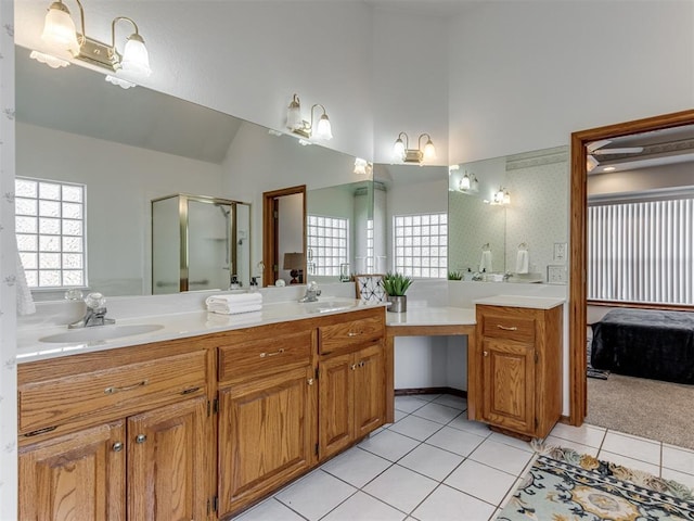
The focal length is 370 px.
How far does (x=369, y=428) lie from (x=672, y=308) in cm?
575

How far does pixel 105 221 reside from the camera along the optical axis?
1762 mm

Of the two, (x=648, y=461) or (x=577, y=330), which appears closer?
(x=648, y=461)

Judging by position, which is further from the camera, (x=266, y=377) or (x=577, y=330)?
(x=577, y=330)

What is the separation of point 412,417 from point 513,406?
0.76 meters

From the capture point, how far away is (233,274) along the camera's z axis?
7.48ft

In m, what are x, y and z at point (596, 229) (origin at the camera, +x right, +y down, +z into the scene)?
(4.25, -0.53, 6.29)

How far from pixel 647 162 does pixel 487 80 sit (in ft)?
12.2

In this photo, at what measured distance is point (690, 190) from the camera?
5465 millimetres

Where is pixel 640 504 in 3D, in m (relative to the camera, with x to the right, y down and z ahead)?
(1.45, 1.21, 1.83)

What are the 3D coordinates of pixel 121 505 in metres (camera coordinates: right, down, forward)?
(-0.79, 0.86, 1.30)

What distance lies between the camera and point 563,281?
278cm

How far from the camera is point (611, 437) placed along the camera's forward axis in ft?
8.29

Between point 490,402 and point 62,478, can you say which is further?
point 490,402

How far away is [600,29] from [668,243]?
4626 mm

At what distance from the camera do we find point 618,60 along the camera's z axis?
2.53m

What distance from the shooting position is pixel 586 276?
279 centimetres

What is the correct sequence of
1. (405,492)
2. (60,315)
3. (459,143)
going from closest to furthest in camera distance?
1. (60,315)
2. (405,492)
3. (459,143)

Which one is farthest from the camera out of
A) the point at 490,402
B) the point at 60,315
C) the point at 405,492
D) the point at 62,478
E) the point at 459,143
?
the point at 459,143

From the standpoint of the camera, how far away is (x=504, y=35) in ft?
9.91

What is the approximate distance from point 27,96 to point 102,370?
1.21 metres

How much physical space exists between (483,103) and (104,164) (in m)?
2.82

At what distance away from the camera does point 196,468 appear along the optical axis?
150 centimetres
